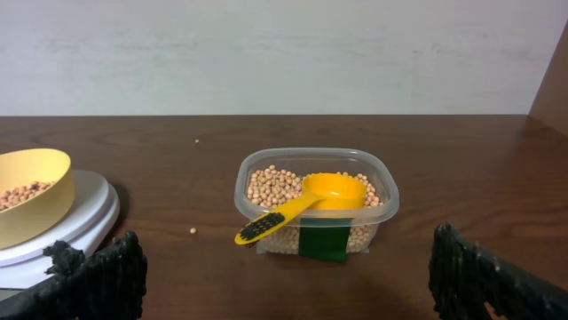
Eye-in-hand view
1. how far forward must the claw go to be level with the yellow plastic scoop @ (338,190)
~18.5 centimeters
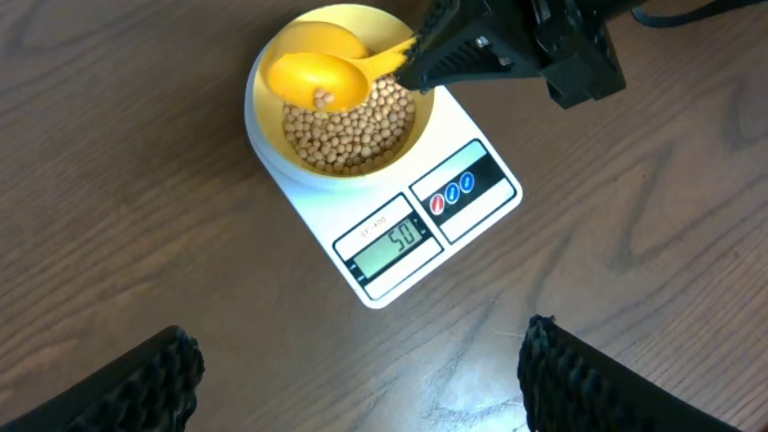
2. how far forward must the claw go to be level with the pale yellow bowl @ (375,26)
~24.2 centimeters
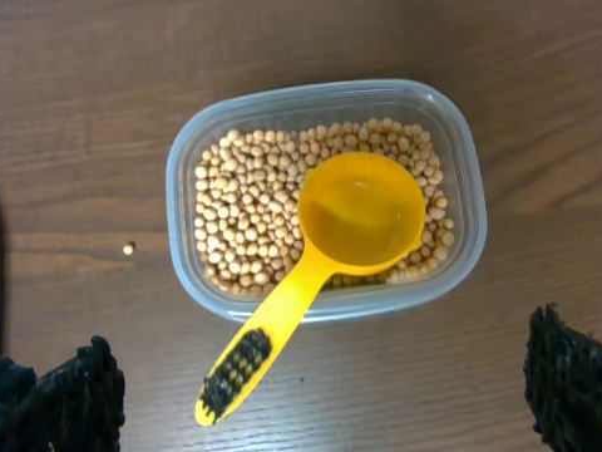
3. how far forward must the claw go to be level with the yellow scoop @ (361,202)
~13.4 centimeters
